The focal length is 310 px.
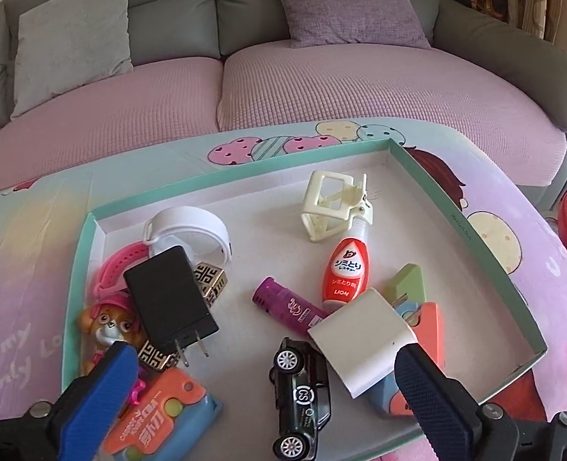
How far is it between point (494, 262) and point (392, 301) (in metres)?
0.084

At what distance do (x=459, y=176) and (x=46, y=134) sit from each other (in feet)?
2.213

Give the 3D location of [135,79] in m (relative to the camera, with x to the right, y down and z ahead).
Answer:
(-0.338, -0.363, 0.607)

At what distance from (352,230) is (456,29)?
0.987 metres

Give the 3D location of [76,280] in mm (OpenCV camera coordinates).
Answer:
(-153, 35, 191)

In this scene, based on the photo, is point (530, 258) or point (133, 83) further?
point (133, 83)

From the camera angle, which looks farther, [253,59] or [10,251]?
[253,59]

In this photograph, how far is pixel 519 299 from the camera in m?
0.158

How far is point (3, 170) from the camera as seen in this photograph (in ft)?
1.306

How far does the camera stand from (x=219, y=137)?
1.177 ft

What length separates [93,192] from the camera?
0.987ft

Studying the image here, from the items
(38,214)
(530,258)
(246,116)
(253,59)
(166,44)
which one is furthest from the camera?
(166,44)

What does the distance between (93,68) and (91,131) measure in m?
0.357

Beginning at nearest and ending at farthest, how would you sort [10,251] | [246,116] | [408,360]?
1. [408,360]
2. [10,251]
3. [246,116]

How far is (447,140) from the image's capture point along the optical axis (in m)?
0.340

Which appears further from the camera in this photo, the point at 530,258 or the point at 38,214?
the point at 38,214

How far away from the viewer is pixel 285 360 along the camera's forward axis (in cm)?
14.1

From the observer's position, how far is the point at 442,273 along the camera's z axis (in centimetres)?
20.6

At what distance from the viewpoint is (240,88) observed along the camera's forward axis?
518 mm

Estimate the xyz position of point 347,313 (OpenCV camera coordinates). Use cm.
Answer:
(3.2, 4.1, 15.0)

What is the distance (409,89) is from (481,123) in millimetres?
149

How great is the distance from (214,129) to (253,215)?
0.266 m

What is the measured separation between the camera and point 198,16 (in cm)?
73.5
